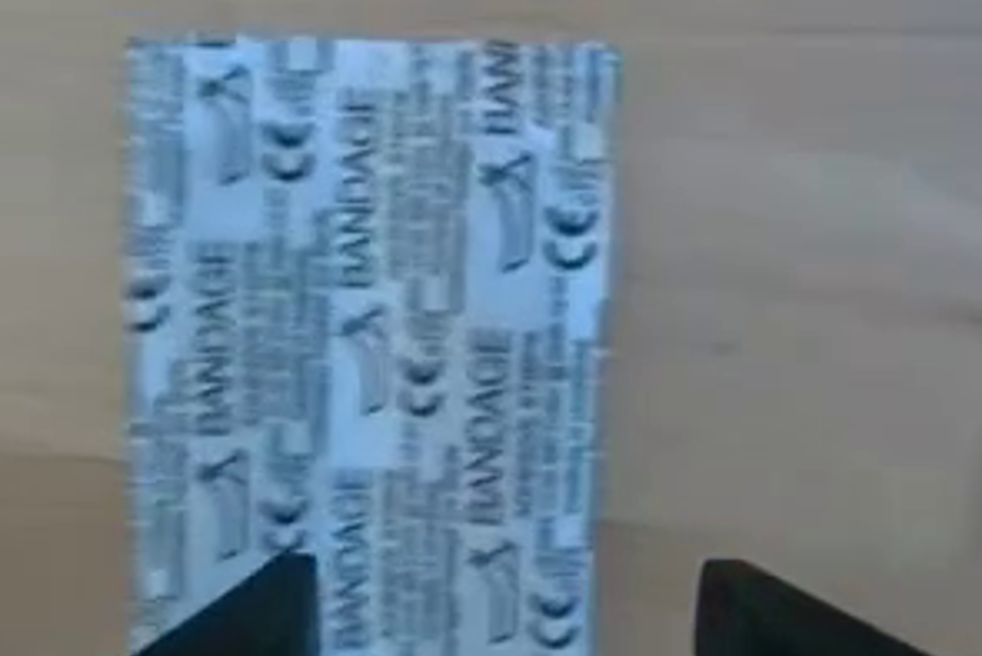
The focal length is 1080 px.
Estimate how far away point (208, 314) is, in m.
0.13
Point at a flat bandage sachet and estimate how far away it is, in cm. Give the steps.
Location: (367, 414)
Endpoints: (132, 411), (598, 427)
Apparent size = sqrt((598 - 132)**2 + (427 - 411)**2) = 466 px
Actual size ~ 5.6 cm
Distance from the camera = focal length * actual size / apparent size = 1080 * 5.6 / 466 = 13.0 cm
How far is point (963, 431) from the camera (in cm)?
12.7
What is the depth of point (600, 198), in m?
0.12
